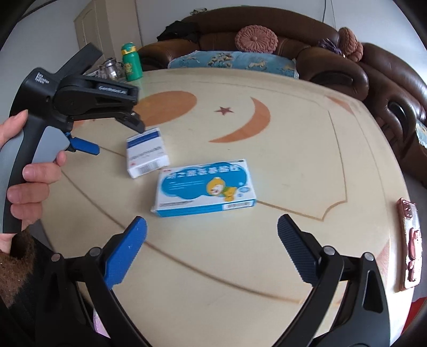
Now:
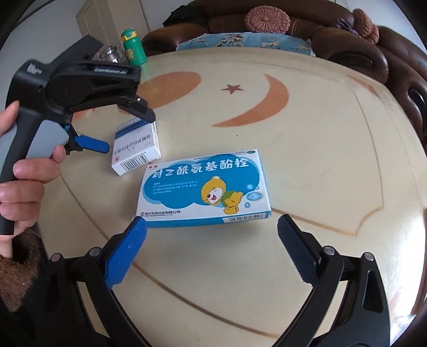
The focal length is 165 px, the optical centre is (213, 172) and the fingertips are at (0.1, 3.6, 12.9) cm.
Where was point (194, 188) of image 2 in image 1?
[201, 185]
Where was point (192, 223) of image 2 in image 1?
[200, 209]
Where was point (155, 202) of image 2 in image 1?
[172, 195]
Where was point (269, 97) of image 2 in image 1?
[255, 118]
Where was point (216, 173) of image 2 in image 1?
[216, 175]
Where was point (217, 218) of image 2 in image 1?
[219, 204]
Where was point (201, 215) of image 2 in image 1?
[208, 203]
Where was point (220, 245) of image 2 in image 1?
[221, 226]
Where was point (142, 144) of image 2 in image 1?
[154, 153]
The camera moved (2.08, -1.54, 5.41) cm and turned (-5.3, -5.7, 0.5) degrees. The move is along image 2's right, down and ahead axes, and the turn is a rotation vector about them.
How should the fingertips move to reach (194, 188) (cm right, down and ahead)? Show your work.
Match in image 1: (201, 185)
Lens distortion: small
With the camera's turn undone = (201, 185) rotated by (5.3, 5.7, -0.5) degrees = (218, 170)
Parallax in x = 218 - 194 = 24 px
Pixels from centre = 218 - 213 = 5 px
Depth = (focal length × move right - pixels from centre × move ahead) / parallax = (165 × 2.08 - 5 × 5.41) / 24 = (343.2 - 27.05) / 24 = 316.15 / 24 = 13.2 cm
Right of the camera = (x - centre x) × depth / focal length = (194 - 213) × 13.2 / 165 = -1.5 cm
Down from the camera = (y - centre y) × depth / focal length = (188 - 172) × 13.2 / 165 = 1.3 cm
From the fingertips = (right, down, depth) - fingertips = (-1.5, 1.3, 13.2) - (0.1, 3.6, 12.9) = (-1.6, -2.3, 0.3) cm
Between the fingers? no
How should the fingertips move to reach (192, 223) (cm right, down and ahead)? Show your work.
Match in image 1: (200, 209)
Lens distortion: small
With the camera's turn undone = (200, 209) rotated by (5.3, 5.7, -0.5) degrees = (217, 193)
Parallax in y = 193 - 223 = -30 px
Pixels from centre = 193 - 172 = 21 px
Depth = (focal length × move down - pixels from centre × move ahead) / parallax = (165 × (-1.54) - 21 × 5.41) / (-30) = (-254.1 - 113.61) / (-30) = -367.71 / (-30) = 12.3 cm
Right of the camera ≈ -1.6 cm
Down from the camera ≈ 4.0 cm
From the fingertips = (right, down, depth) - fingertips = (-1.6, 4.0, 12.3) - (0.1, 3.6, 12.9) = (-1.7, 0.4, -0.6) cm
Between the fingers? yes
